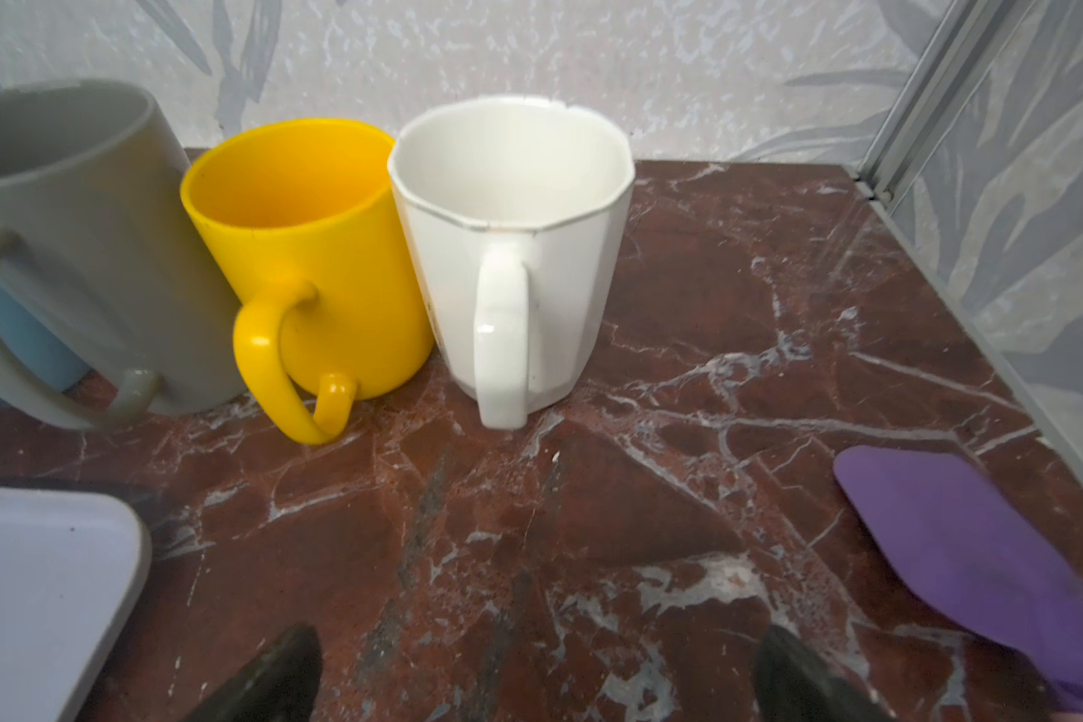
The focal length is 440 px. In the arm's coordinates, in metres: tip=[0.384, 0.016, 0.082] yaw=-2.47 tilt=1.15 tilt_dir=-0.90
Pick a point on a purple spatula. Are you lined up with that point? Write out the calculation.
Purple spatula: pixel (977, 568)
Going straight down, the gripper lands at: (525, 697)
Offset right in the picture ~ 0.170 m
Offset up in the picture ~ 0.034 m
Picture right, in the arm's axes = (cos(yaw), sin(yaw)) = (cos(-2.47), sin(-2.47)) = (-0.783, -0.622)
Picture up, in the arm's axes = (-sin(yaw), cos(yaw)) = (0.622, -0.783)
Move = offset right * picture right + offset up * picture up = 0.170 * (-0.783, -0.622) + 0.034 * (0.622, -0.783) = (-0.112, -0.132) m
Target = tip + move = (0.384, 0.016) + (-0.112, -0.132) = (0.272, -0.116) m
Distance to move = sqrt((-0.112)**2 + (-0.132)**2) = 0.173 m
Lined up (within 0.02 m)? 0.173 >= 0.02, so no
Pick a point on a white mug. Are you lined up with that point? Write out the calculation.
White mug: pixel (515, 242)
Going straight down, the gripper lands at: (525, 697)
Offset right in the picture ~ -0.002 m
Offset up in the picture ~ 0.092 m
Picture right, in the arm's axes = (cos(yaw), sin(yaw)) = (cos(-2.47), sin(-2.47)) = (-0.783, -0.622)
Picture up, in the arm's axes = (-sin(yaw), cos(yaw)) = (0.622, -0.783)
Move = offset right * picture right + offset up * picture up = -0.002 * (-0.783, -0.622) + 0.092 * (0.622, -0.783) = (0.059, -0.071) m
Target = tip + move = (0.384, 0.016) + (0.059, -0.071) = (0.443, -0.055) m
Distance to move = sqrt(0.059**2 + (-0.071)**2) = 0.092 m
Lined up (within 0.02 m)? 0.092 >= 0.02, so no
